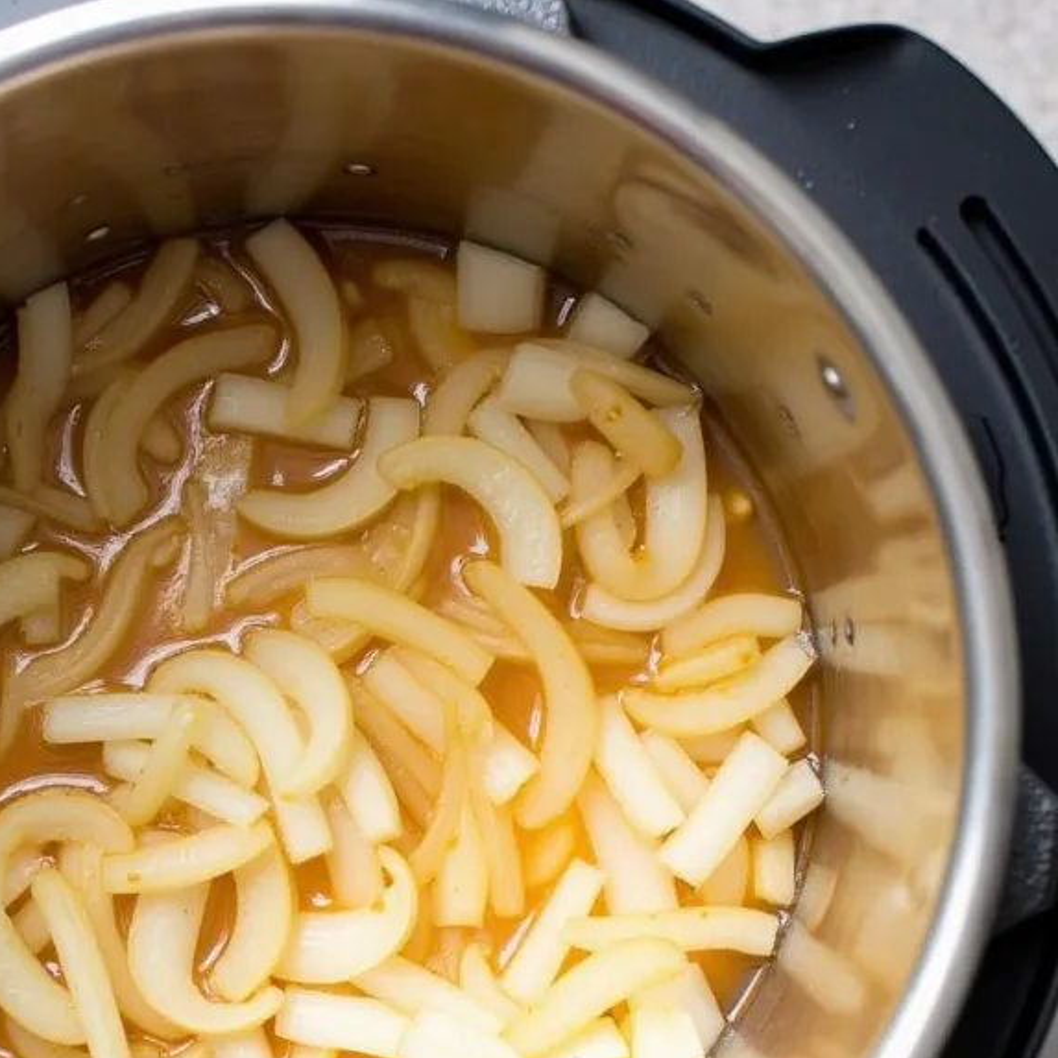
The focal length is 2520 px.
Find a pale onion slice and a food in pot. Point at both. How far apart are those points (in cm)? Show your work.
Pale onion slice: at (554, 689), depth ~ 53.4 cm
Food in pot: at (318, 730), depth ~ 53.0 cm
Offset in the image plane ~ 5.1 cm
Depth offset = 53.4 - 53.0 = 0.4 cm
Straight-line distance = sqrt(offset in the image plane**2 + depth offset**2) = sqrt(5.1**2 + 0.4**2) = 5.1 cm
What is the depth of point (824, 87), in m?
0.48
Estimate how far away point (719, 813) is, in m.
0.54
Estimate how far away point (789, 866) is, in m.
0.55
